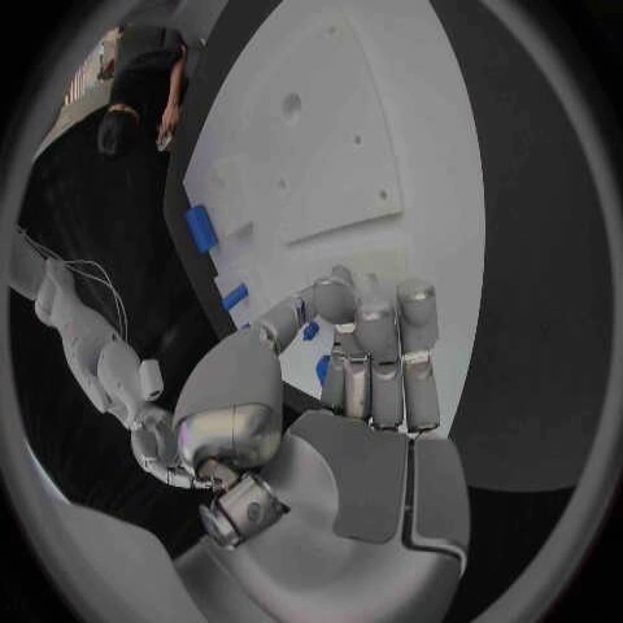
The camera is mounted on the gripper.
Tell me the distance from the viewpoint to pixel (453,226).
Approx. 8.3 cm.

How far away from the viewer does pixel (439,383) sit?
Approx. 13.8 cm.

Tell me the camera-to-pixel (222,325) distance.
Approx. 45.2 cm.

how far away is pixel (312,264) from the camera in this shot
Approx. 15.3 cm.

